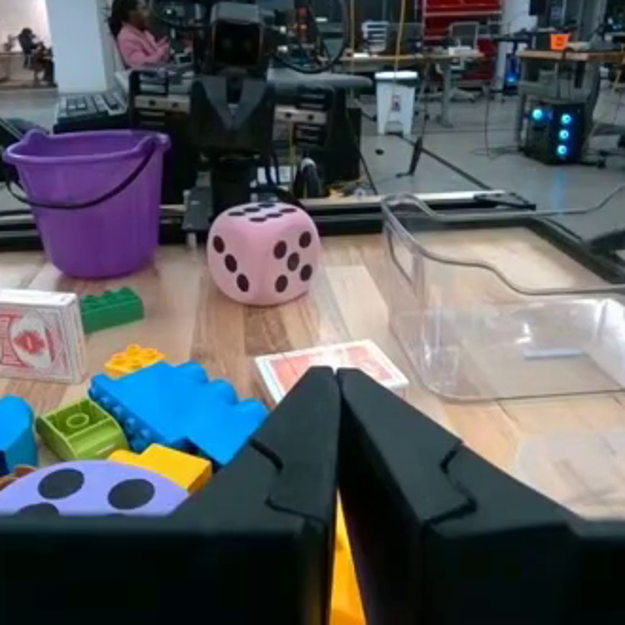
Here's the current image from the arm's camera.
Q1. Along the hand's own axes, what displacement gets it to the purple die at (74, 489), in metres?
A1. Left: 0.088m; down: 0.096m; forward: 0.094m

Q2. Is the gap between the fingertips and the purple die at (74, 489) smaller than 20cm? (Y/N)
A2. Y

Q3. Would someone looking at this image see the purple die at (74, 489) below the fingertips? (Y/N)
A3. Y

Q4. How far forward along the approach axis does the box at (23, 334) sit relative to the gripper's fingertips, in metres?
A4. 0.312m

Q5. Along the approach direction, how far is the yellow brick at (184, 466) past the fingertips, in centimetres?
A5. 17.0cm

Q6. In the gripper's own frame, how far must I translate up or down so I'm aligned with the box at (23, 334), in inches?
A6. Down: 5.3in

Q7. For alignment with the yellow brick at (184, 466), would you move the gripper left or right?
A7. Left

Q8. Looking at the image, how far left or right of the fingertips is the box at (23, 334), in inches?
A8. Left: 7.8in

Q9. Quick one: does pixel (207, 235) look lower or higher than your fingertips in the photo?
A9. Higher

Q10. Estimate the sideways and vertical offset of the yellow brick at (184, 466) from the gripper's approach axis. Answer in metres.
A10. Left: 0.060m; down: 0.143m

